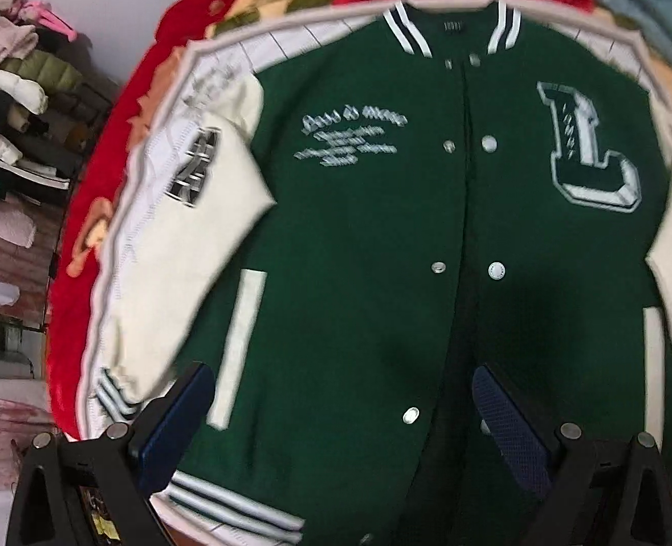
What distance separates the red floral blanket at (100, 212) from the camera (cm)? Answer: ~45.9 cm.
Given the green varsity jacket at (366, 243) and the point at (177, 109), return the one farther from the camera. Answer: The point at (177, 109).
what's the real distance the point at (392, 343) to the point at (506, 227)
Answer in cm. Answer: ~14.2 cm.
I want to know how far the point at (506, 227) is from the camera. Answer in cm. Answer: ~23.8 cm.
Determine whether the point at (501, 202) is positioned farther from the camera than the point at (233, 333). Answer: No.
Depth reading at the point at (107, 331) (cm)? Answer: ~38.9 cm.
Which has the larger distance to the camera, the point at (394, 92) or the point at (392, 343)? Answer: The point at (394, 92).
